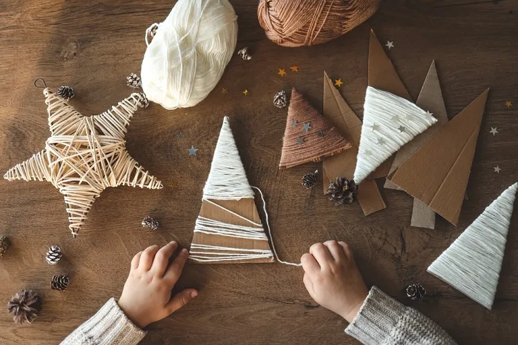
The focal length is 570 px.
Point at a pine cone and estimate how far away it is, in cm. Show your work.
Pixel: (25, 306)
Edges: (13, 319), (36, 293)
Size in pixels = √((36 − 13)² + (319 − 293)²) = 35 px
Physical size ≈ 4.3 cm
Distance from the camera = focal length × physical size ÷ size in pixels = 570 × 4.3 ÷ 35 = 70.0 cm
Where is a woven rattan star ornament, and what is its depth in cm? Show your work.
Pixel: (85, 155)
Edges: (9, 180), (147, 104)
Size in pixels = √((147 − 9)² + (180 − 104)²) = 158 px
Physical size ≈ 18.7 cm
Distance from the camera = focal length × physical size ÷ size in pixels = 570 × 18.7 ÷ 158 = 67.5 cm
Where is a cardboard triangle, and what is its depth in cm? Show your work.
Pixel: (409, 149)
Edges: (411, 225), (434, 61)
Size in pixels = √((434 − 411)² + (225 − 61)²) = 166 px
Physical size ≈ 20.1 cm
Distance from the camera = focal length × physical size ÷ size in pixels = 570 × 20.1 ÷ 166 = 69.0 cm
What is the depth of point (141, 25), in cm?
72.3
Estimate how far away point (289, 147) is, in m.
0.698
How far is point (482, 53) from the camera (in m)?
0.702
